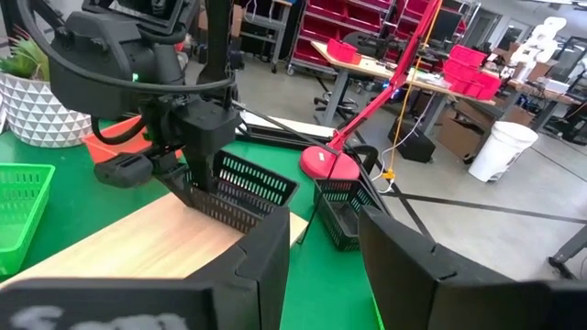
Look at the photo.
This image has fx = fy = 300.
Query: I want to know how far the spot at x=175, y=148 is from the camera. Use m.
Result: 0.33 m
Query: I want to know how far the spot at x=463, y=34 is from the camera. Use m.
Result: 4.63 m
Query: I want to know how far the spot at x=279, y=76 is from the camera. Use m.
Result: 4.30 m
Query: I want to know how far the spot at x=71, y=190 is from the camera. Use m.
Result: 0.45 m
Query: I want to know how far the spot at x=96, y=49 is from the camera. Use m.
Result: 0.22 m
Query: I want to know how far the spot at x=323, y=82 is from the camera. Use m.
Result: 4.65 m
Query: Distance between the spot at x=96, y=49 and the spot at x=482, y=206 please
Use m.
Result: 3.07 m
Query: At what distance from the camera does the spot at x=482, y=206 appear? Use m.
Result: 2.64 m
